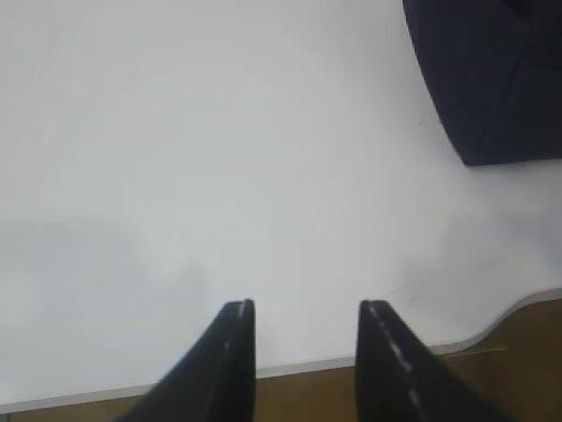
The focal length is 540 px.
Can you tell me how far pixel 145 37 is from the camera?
49.9 cm

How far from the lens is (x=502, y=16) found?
0.297 m

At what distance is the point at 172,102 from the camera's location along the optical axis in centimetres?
44.7

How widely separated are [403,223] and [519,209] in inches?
2.96

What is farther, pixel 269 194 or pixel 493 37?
pixel 269 194

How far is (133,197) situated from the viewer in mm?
395

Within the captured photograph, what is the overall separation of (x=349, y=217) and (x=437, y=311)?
84mm

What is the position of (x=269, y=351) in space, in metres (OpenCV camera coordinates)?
(-0.007, 0.081, 0.319)

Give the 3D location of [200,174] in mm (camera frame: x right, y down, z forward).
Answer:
(-59, -27, 400)

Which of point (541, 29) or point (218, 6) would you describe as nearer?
point (541, 29)

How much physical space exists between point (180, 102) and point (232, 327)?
0.368 m

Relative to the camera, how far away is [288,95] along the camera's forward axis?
436 mm

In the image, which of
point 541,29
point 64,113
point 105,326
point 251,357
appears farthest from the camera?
point 64,113

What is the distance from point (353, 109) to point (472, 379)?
88.5 cm

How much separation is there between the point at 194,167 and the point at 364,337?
0.316 metres

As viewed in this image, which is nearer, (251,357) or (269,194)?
(251,357)

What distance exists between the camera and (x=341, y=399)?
1101 mm

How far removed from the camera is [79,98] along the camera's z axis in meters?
0.463

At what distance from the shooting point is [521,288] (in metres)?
0.322

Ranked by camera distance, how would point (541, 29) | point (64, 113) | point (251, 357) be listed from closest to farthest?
point (251, 357) → point (541, 29) → point (64, 113)

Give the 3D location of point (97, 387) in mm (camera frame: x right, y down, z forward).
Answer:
(-105, 101, 320)

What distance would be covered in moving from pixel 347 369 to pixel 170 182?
7.20 inches

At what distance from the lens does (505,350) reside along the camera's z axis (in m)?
1.145
